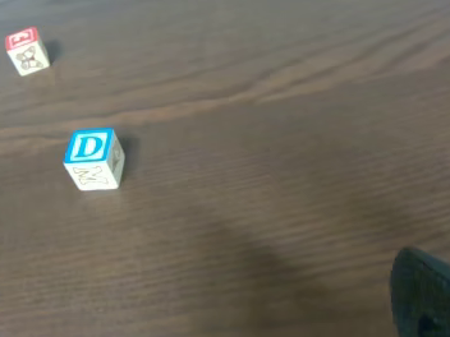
Give me the side offset to the block at pixel (x=95, y=156), measured from the fingertips. (in centimetres) Answer in a sentence.
Answer:
The off-center distance of the block at pixel (x=95, y=156) from the gripper centerline is 5.9 centimetres left.
Determine if the end effector, advanced 40 centimetres along its pointing direction, would still be short of the block at pixel (x=95, y=156).
Answer:
no
